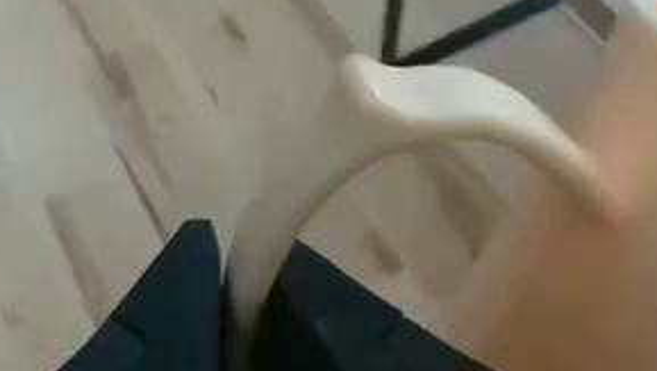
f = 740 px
[request] Checking: how far is pixel column 173, row 353 from my camera right now?
[reply] 2.6 in.
[request] From the camera, how far is pixel column 137, row 258?
[reply] 13.1 in.
[request] depth from camera for pixel column 460, row 126
[reply] 3.0 in.
[request] Next: pixel column 64, row 203 or pixel column 246, row 265, which is closer to the camera?
[reply] Pixel column 246, row 265.
[request] Depth to pixel column 67, row 96, please.
[reply] 14.6 in.
[request] Please report the distance between the lens and pixel column 192, row 108.
[reply] 14.5 in.
